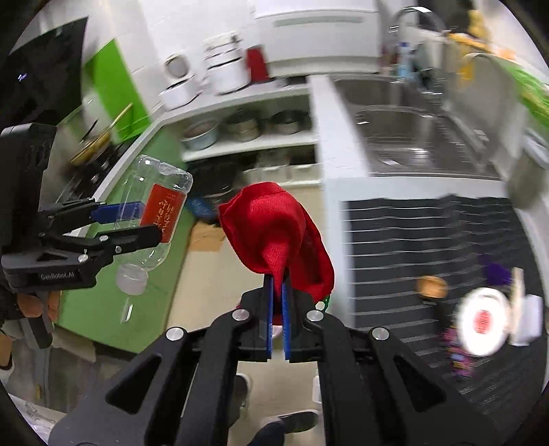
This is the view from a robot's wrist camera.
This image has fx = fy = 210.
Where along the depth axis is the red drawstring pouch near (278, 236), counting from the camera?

11.3 cm

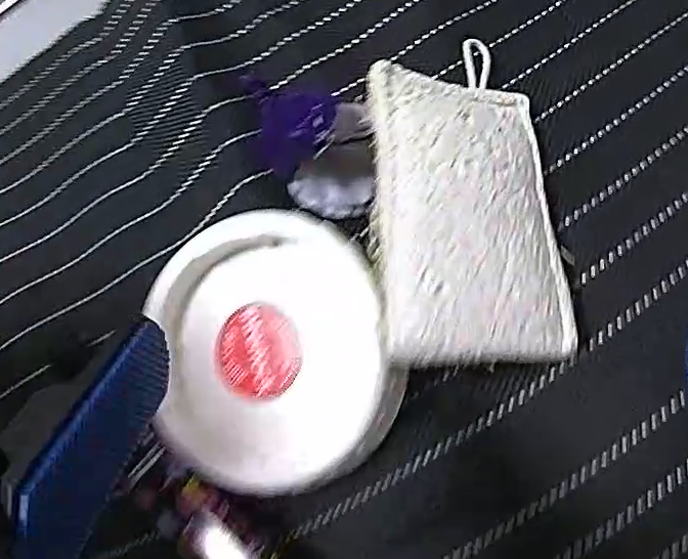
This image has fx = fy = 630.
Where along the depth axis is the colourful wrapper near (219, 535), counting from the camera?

18.9 cm

